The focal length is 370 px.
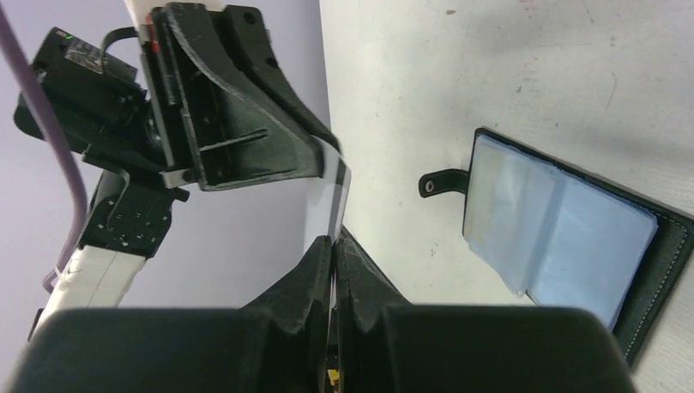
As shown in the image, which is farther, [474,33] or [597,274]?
[474,33]

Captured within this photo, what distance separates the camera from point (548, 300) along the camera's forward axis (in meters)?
0.25

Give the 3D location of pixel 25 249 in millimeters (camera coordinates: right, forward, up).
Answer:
(-567, 638, -93)

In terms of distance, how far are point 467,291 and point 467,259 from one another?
3.4 centimetres

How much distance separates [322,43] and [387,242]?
0.41 m

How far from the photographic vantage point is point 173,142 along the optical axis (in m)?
0.21

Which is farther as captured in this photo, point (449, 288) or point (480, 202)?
point (449, 288)

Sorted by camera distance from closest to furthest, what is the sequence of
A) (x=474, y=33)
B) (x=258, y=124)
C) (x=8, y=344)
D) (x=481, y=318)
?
(x=481, y=318)
(x=258, y=124)
(x=474, y=33)
(x=8, y=344)

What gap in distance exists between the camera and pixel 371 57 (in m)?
0.47

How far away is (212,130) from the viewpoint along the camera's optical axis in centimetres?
20.3

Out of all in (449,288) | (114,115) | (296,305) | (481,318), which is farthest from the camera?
(449,288)

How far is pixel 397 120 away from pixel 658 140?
281mm

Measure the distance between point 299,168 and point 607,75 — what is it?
16.6cm

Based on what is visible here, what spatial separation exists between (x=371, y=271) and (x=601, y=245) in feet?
0.56

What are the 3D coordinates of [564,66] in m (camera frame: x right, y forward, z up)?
(0.126, 0.216, 0.075)

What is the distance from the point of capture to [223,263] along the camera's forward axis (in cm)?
77.2

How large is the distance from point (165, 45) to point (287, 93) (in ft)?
0.24

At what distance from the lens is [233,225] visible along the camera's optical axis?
0.76m

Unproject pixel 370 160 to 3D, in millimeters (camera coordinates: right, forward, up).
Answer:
(34, 548, 52)

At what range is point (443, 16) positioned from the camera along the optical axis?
31.6 centimetres

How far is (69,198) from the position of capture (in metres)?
0.64

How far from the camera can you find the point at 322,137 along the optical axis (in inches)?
6.65
